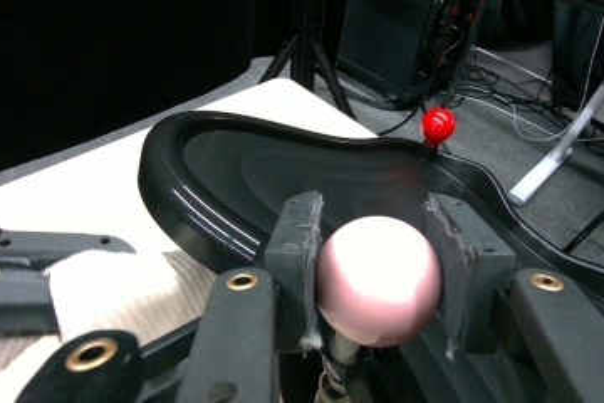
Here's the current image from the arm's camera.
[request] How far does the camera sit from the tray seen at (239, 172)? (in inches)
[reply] 6.9 in
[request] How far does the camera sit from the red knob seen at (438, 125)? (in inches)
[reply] 12.8 in
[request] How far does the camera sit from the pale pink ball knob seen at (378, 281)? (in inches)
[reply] 3.1 in
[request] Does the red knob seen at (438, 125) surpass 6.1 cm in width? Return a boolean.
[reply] false
